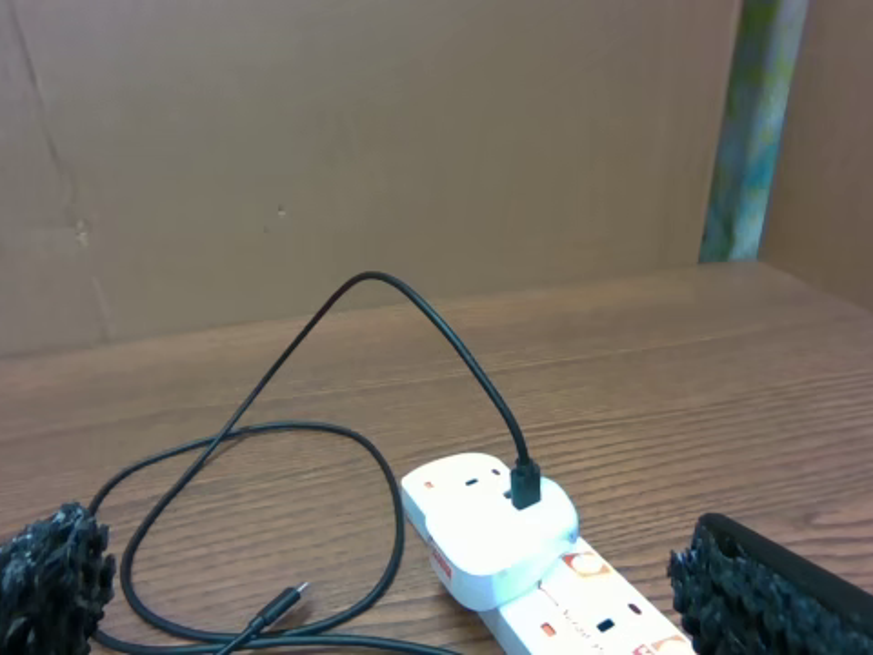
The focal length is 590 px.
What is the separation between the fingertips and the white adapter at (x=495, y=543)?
17.9 centimeters
